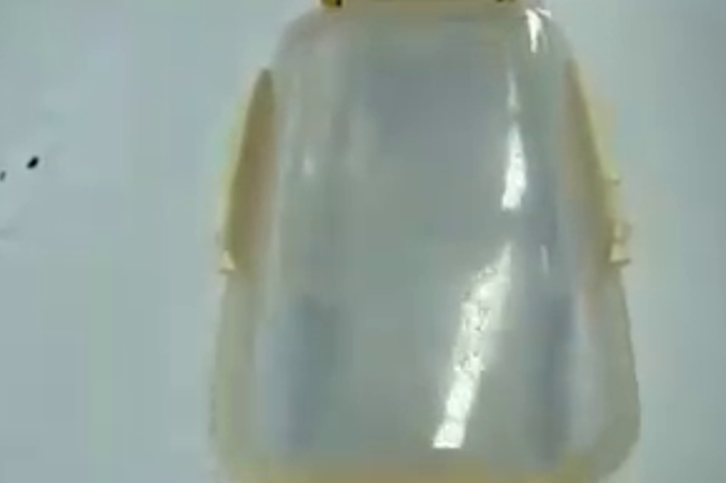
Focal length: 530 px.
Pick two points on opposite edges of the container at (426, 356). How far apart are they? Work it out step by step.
Actual size ≈ 15.7 cm
Opposite edges: (229, 276), (619, 276)
Size in the image = 619 - 229 = 390 px
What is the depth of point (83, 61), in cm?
33.5
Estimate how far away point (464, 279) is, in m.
0.20
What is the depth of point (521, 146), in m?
0.21
